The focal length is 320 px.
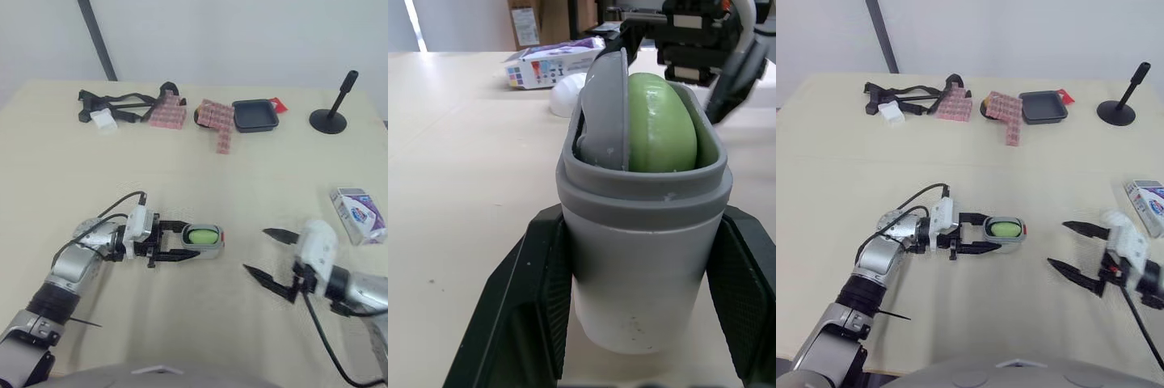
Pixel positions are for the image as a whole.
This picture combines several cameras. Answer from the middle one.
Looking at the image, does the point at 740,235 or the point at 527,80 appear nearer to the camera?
the point at 740,235

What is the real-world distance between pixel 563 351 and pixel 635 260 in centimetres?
2.9

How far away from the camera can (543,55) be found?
0.366 meters

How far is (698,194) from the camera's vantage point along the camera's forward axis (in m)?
0.065

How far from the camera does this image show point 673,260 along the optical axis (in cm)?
7.1

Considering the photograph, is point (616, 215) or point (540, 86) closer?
point (616, 215)

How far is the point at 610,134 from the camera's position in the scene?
0.237 feet

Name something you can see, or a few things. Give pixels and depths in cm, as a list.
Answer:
- grey case [639,267]: 7.2 cm
- green soap [660,120]: 7.5 cm

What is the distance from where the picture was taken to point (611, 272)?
0.076 metres

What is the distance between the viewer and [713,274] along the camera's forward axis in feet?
0.276

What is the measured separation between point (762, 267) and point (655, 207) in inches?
0.98

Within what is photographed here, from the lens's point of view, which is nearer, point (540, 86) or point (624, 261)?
point (624, 261)

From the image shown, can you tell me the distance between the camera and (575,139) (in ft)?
0.259

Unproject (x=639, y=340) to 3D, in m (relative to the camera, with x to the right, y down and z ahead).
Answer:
(0.016, 0.042, 0.091)

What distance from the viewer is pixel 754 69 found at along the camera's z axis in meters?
0.209

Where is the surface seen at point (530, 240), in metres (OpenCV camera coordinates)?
(-0.012, 0.011, 0.075)

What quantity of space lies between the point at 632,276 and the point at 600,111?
0.130 feet
